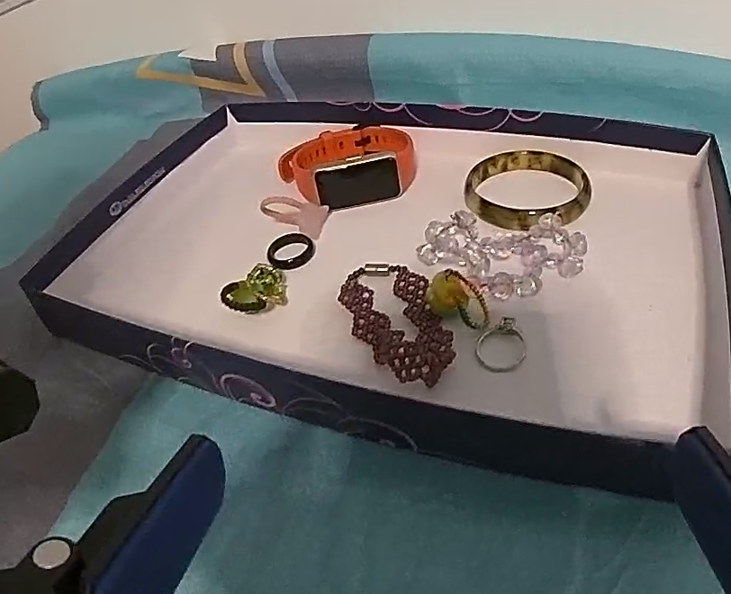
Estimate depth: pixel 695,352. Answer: 17.3 cm
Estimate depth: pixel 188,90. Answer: 44.7 cm
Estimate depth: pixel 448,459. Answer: 16.2 cm
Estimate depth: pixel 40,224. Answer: 33.7 cm
